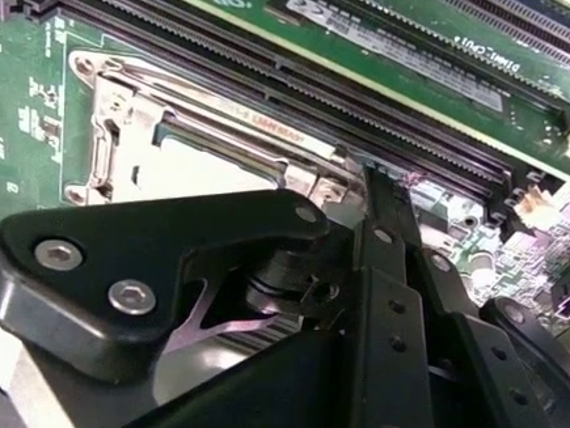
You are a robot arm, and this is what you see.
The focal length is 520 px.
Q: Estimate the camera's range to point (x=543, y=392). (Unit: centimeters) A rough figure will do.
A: ~10 centimeters
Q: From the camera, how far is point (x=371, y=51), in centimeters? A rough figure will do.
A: ~11 centimeters
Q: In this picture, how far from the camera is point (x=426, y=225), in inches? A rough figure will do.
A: ~6 inches
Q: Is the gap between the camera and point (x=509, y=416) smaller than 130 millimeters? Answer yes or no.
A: yes
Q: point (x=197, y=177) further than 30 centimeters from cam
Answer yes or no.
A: no
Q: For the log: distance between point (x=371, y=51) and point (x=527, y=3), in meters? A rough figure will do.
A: ~0.04 meters
